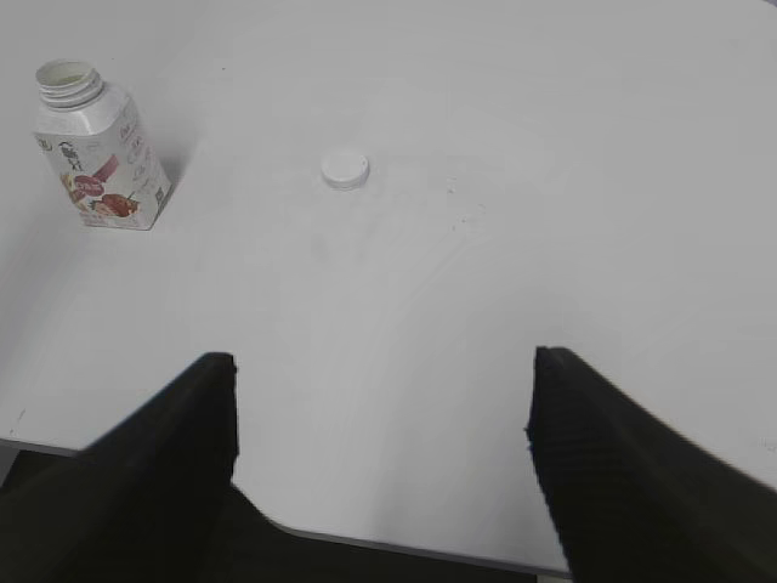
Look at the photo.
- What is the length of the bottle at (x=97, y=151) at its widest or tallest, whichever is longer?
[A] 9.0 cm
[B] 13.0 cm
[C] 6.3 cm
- [B] 13.0 cm
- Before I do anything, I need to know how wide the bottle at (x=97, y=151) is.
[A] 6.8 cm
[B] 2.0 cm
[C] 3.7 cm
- [A] 6.8 cm
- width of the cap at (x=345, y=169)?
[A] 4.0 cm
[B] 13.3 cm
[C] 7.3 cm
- [A] 4.0 cm
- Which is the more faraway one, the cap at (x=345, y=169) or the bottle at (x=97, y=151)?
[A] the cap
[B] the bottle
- [A] the cap
